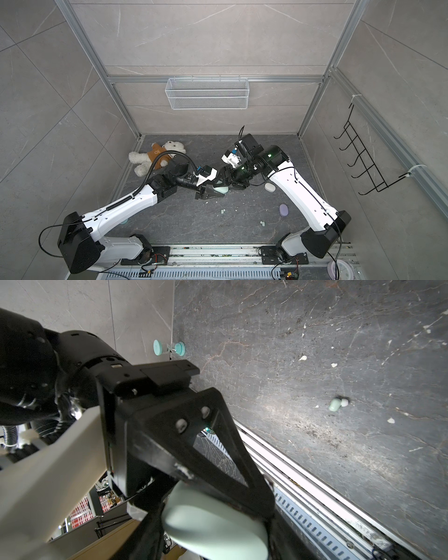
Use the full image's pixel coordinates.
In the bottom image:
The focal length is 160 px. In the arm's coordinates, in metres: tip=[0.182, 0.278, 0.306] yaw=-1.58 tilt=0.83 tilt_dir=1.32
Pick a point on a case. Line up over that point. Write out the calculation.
Case: pixel (213, 524)
Where the gripper would land: (212, 510)
Offset right in the image ≈ 0.012 m
Offset up in the image ≈ 0.008 m (as if seen from straight overhead; perspective puts the point's pixel below the landing spot)
Image right, in the arm's axes = (cos(yaw), sin(yaw)) = (cos(-1.58), sin(-1.58)) = (-0.009, -1.000)
Image up, in the arm's axes = (-sin(yaw), cos(yaw)) = (1.000, -0.009)
Move = offset right · image right + offset up · image up = 0.012 · (-0.009, -1.000) + 0.008 · (1.000, -0.009) = (0.008, -0.012) m
Target = tip + move = (0.182, 0.278) + (0.008, -0.012) = (0.190, 0.266) m
Distance to move = √(0.008² + (-0.012)²) = 0.014 m
Lined up already (within 0.02 m)? 0.014 < 0.02, so yes
